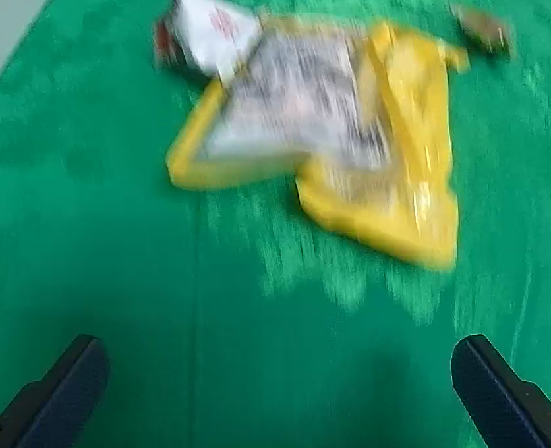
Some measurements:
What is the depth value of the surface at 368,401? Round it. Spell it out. Thirteen centimetres.
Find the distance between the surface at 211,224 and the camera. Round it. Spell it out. Sixteen centimetres.
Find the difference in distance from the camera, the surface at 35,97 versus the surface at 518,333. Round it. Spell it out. Four centimetres.
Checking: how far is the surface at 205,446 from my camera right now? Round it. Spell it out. Eleven centimetres.
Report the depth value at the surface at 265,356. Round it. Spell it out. Thirteen centimetres.
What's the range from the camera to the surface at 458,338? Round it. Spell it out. Fourteen centimetres.
